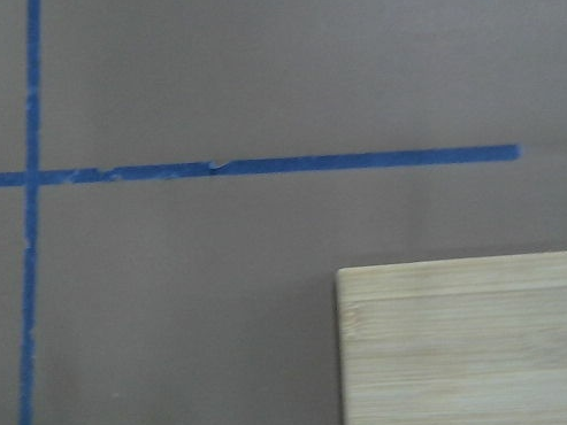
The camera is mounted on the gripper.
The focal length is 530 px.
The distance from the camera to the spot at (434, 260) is 33.8 cm.
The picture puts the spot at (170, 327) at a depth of 35.9 cm.
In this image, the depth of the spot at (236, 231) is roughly 35.6 cm.
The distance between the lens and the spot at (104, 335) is 36.5 cm.
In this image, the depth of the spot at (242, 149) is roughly 35.8 cm.
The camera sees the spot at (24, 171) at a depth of 37.8 cm.
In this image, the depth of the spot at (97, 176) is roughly 37.0 cm.
